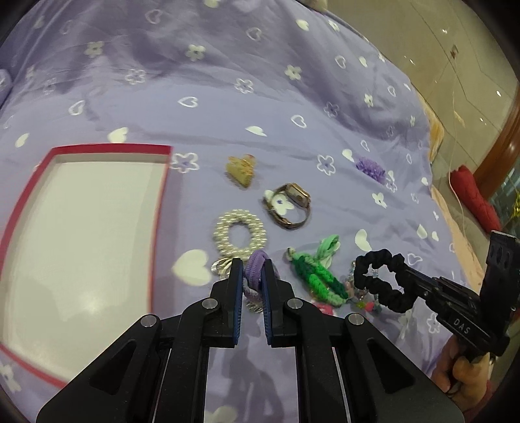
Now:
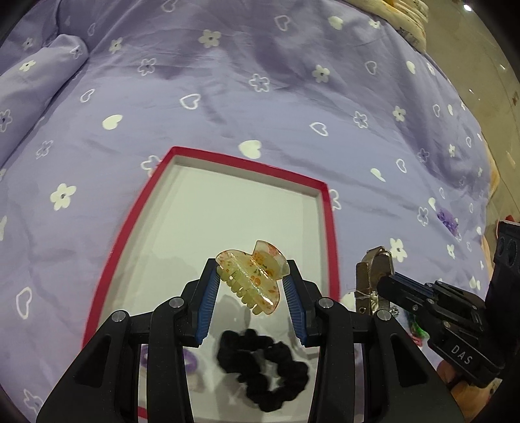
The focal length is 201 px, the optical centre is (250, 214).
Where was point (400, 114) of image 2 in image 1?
[295, 72]
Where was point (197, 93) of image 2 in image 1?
[83, 99]
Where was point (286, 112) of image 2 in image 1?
[156, 95]
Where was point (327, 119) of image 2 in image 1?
[202, 92]
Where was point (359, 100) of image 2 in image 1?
[242, 67]
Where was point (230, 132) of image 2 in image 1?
[103, 126]
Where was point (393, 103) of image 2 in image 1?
[284, 64]
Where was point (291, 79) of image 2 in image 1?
[164, 65]
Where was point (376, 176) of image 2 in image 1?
[253, 132]
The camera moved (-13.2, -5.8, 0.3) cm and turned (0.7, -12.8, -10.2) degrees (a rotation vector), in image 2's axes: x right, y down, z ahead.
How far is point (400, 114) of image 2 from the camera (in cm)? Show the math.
In image 1: (295, 72)
Lens distortion: too large to triangulate
Estimated depth ~ 36.6 cm
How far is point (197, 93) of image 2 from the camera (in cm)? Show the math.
In image 1: (83, 99)
Lens distortion: too large to triangulate
Estimated depth ~ 30.4 cm
